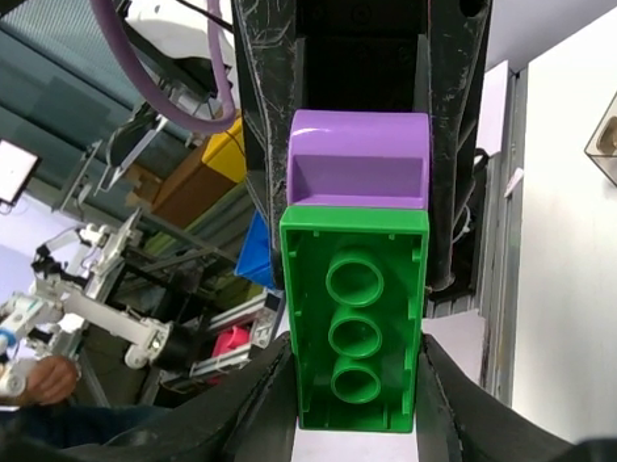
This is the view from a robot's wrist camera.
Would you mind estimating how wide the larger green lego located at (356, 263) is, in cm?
3.1 cm
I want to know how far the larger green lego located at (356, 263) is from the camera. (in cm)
11.3 cm
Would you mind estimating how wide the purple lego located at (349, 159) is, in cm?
2.2 cm
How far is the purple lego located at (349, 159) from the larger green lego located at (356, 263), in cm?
2.4 cm
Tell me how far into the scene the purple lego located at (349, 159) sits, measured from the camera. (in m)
0.116 m
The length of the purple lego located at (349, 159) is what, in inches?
1.2 in
